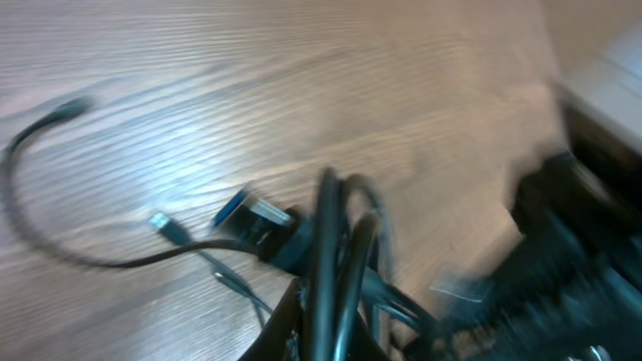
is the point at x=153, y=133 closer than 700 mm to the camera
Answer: Yes
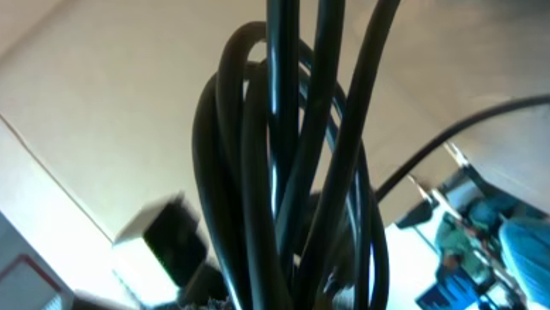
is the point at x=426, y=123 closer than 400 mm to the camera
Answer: No
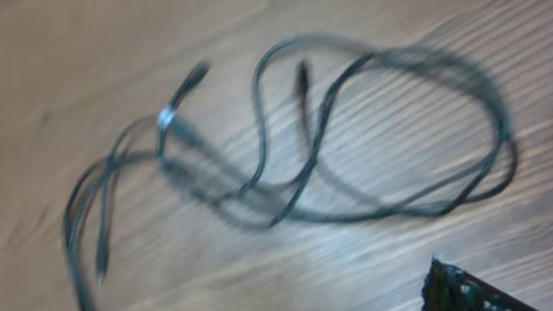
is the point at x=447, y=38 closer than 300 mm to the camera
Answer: No
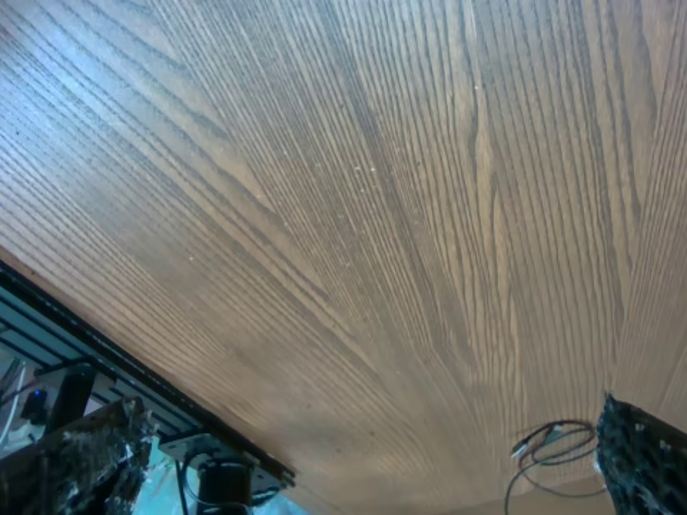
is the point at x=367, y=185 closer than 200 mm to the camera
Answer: No
